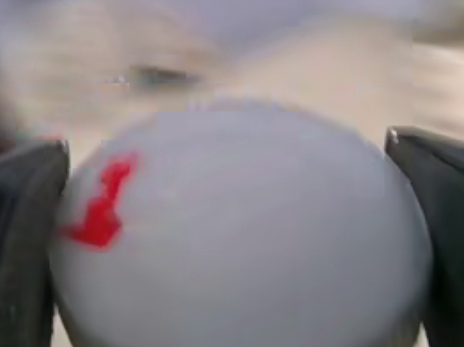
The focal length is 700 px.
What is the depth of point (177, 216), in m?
0.087
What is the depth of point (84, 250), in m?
0.085
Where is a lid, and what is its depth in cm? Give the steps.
Location: (239, 261)
Endpoints: (56, 230), (426, 304)
Size in the image = sqrt((426 - 56)**2 + (304 - 230)**2) = 377 px
Physical size ~ 4.5 cm
Distance from the camera = focal length * physical size / size in the image = 700 * 4.5 / 377 = 8.4 cm
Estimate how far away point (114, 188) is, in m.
0.091
